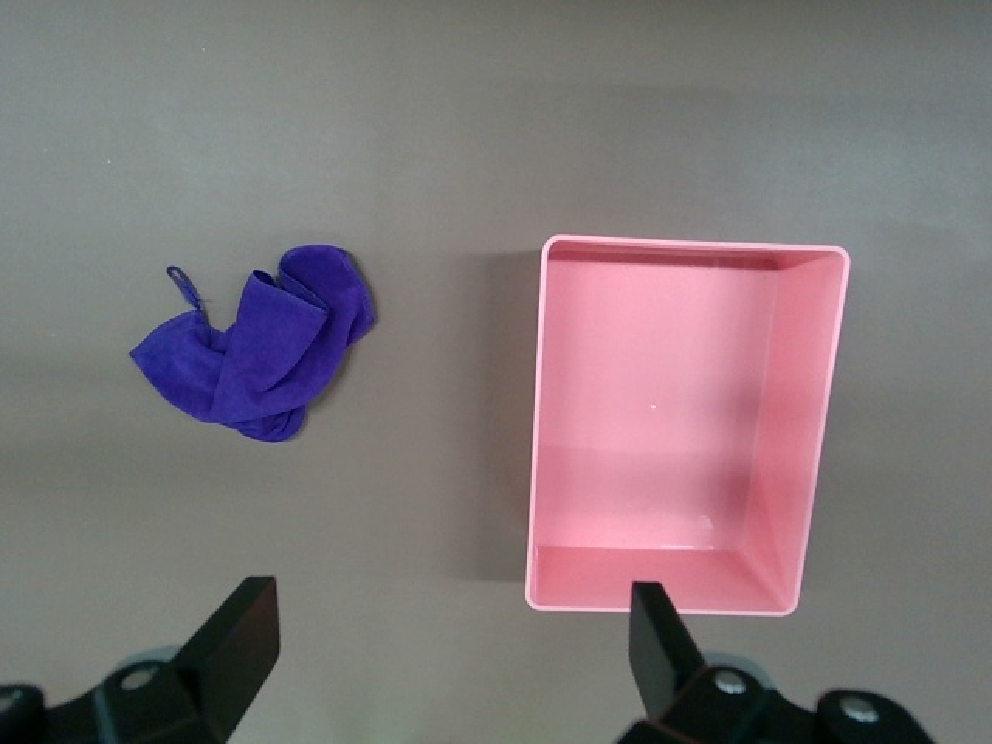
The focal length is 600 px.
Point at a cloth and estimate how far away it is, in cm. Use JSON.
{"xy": [250, 378], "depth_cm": 54.4}
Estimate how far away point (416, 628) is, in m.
0.640
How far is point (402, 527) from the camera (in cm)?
61.5
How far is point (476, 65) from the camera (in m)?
0.526
